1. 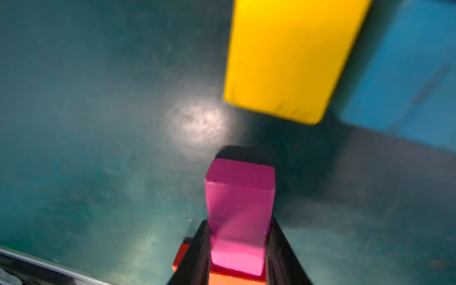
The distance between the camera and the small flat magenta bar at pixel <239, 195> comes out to 7 cm.
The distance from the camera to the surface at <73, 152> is 11 cm.
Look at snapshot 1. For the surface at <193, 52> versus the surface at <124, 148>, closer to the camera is the surface at <193, 52>.
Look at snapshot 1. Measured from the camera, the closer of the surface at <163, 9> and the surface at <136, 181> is the surface at <163, 9>.
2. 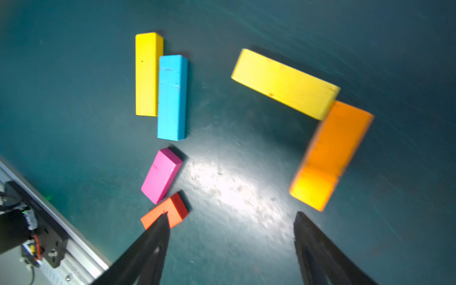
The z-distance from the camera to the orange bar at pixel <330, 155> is 14 cm.
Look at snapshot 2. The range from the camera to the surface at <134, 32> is 21 cm.
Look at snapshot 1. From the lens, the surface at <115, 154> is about 10 cm away.
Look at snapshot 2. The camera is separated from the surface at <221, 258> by 19 cm.
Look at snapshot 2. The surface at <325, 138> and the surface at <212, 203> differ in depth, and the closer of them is the surface at <325, 138>.
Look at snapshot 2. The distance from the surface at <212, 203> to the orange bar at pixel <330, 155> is 13 cm.
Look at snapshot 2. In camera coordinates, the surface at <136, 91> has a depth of 20 cm.
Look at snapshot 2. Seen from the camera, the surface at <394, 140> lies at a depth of 13 cm.
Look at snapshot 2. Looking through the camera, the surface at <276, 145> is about 16 cm away.
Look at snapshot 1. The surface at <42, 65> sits 8 cm from the camera.
